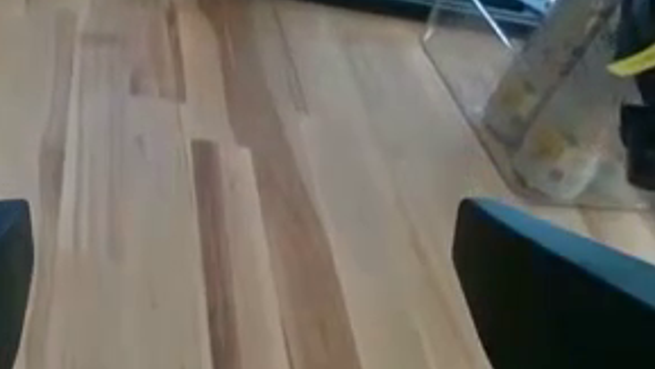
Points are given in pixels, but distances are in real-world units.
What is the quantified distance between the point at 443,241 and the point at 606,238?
0.15 m

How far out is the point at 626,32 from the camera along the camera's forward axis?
44.0cm

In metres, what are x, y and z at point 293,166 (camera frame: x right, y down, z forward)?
(-0.026, -0.014, 0.542)

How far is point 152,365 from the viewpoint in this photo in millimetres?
388

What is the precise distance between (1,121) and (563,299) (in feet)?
1.46

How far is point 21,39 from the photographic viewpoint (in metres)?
0.52

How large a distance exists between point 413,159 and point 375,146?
0.03m

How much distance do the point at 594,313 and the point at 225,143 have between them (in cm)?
46.0

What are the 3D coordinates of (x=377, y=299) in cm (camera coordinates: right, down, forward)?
(2.8, 7.0, 48.3)

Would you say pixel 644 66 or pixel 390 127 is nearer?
pixel 644 66

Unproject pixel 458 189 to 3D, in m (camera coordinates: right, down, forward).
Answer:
(0.096, 0.002, 0.595)

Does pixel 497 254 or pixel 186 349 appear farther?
pixel 186 349

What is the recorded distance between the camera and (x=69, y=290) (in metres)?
0.40

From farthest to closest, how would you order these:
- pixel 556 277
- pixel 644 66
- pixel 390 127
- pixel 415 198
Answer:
pixel 390 127 > pixel 415 198 > pixel 644 66 > pixel 556 277

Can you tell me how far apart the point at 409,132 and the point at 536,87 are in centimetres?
10.3

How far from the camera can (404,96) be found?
66.3cm

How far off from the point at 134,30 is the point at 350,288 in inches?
10.94

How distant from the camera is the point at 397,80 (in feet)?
2.22

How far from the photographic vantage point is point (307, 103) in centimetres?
60.2

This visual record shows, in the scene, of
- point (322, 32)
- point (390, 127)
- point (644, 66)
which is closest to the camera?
point (644, 66)

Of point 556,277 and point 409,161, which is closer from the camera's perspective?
point 556,277

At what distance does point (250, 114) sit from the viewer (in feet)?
1.85

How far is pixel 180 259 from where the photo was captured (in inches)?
17.46
